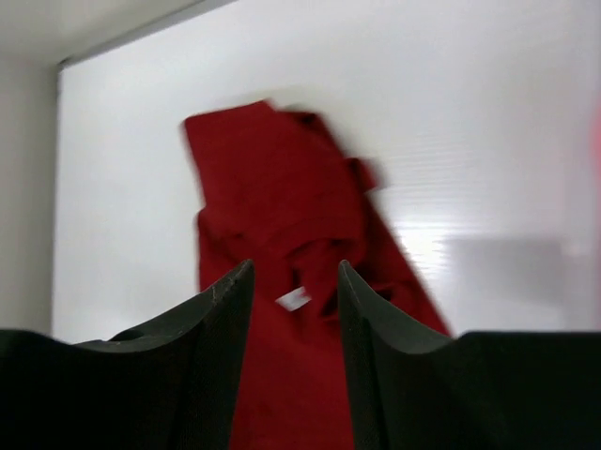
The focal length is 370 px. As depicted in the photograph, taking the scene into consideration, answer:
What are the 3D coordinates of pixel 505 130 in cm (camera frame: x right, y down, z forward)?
(15.1, -7.0, 28.0)

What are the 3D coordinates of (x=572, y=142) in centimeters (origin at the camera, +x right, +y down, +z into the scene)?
(18.6, -5.7, 25.8)

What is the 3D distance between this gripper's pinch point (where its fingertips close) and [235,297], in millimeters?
41

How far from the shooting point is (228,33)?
1.423ft

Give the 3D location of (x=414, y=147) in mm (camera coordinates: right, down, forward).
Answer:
(91, -64, 316)

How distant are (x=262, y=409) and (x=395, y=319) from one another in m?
0.330

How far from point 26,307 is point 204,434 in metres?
0.755

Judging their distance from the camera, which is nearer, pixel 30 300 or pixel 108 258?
pixel 108 258

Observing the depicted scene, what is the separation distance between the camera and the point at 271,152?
32.3cm

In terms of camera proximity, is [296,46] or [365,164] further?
[296,46]

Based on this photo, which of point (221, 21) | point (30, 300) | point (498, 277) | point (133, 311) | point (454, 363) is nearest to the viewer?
point (454, 363)

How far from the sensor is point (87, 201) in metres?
0.584

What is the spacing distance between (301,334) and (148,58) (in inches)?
17.07

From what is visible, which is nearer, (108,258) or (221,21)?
(221,21)

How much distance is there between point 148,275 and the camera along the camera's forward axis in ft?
1.633

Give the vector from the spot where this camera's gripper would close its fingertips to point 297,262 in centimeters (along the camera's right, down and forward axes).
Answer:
(-0.4, 1.4, 15.8)

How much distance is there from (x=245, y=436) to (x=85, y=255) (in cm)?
39.4

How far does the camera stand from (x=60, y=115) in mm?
640

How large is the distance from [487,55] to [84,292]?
2.053 feet

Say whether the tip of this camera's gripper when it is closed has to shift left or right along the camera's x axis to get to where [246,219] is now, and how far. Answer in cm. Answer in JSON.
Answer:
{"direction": "left", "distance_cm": 4.8}

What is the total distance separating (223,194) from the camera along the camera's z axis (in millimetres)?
333

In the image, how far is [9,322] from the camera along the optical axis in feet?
2.075

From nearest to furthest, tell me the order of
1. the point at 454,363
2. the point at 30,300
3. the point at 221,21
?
the point at 454,363 → the point at 221,21 → the point at 30,300

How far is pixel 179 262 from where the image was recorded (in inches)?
18.31

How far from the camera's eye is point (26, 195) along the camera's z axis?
0.649 metres

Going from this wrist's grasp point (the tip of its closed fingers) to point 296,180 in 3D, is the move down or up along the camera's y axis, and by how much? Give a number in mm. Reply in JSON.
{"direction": "up", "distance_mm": 55}

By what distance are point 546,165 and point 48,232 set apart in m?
0.780
